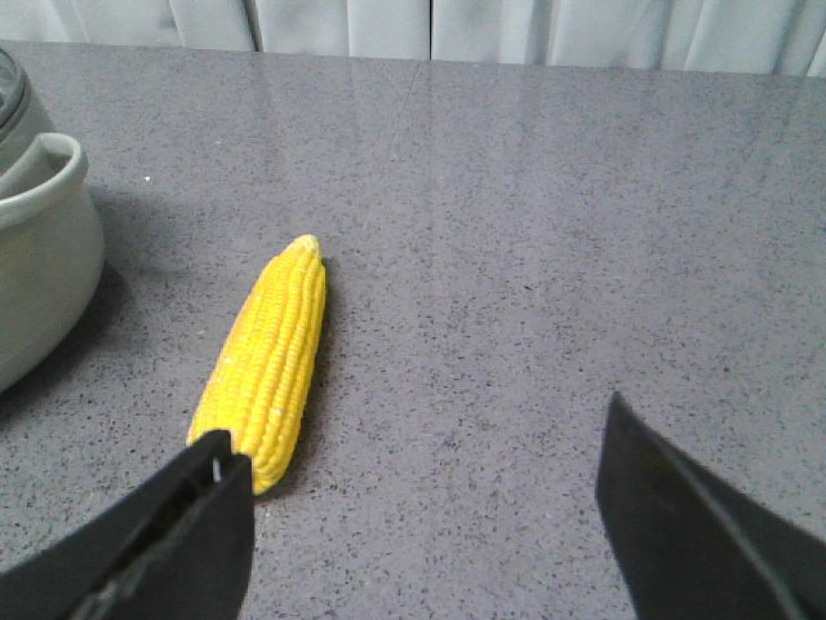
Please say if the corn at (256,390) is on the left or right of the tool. Left
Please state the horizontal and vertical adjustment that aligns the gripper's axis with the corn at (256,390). Left 7.8 cm / down 8.0 cm
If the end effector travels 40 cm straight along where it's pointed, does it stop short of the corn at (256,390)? No
